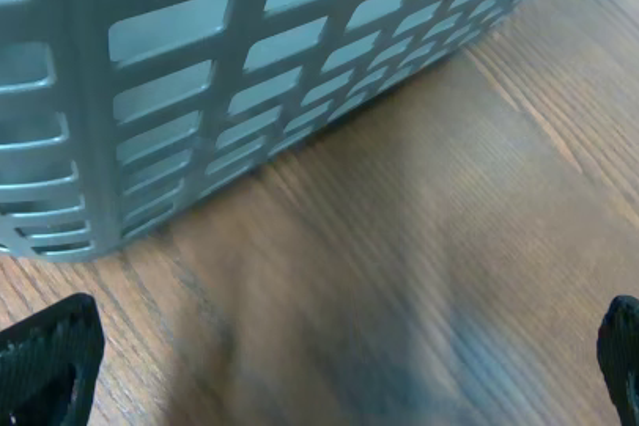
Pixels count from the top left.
The side of the gripper that the grey basket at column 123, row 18 is on is the left.
Per the wrist feed, pointing the jaws at the grey basket needs a move up.
